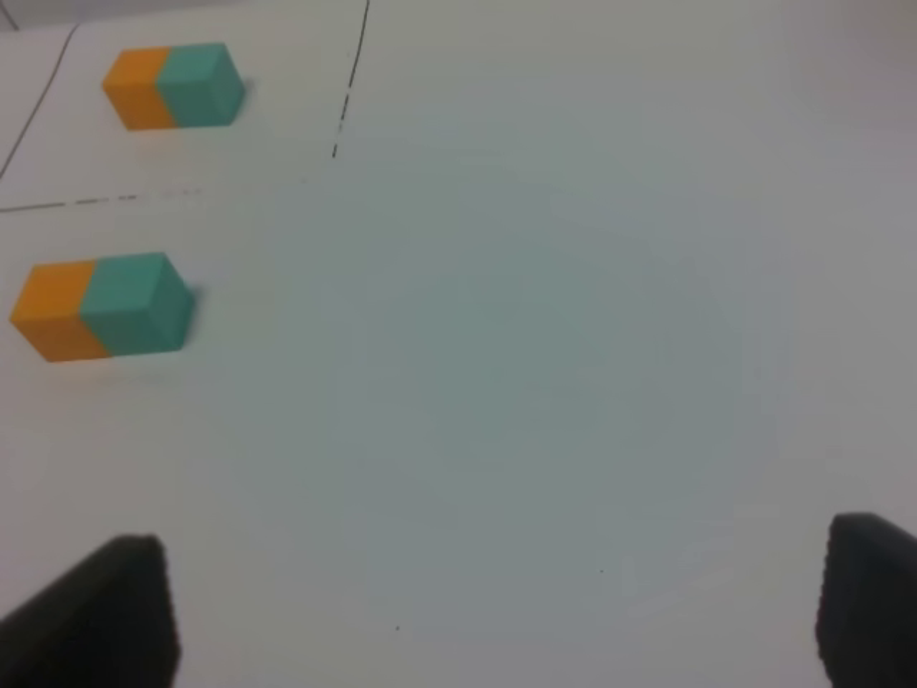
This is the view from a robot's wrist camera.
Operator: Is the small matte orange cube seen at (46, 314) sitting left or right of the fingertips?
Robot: Left
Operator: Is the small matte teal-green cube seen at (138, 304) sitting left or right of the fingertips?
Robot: Left
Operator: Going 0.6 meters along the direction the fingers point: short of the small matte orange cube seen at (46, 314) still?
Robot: No
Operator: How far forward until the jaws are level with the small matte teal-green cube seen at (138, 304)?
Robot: 33.2 centimeters
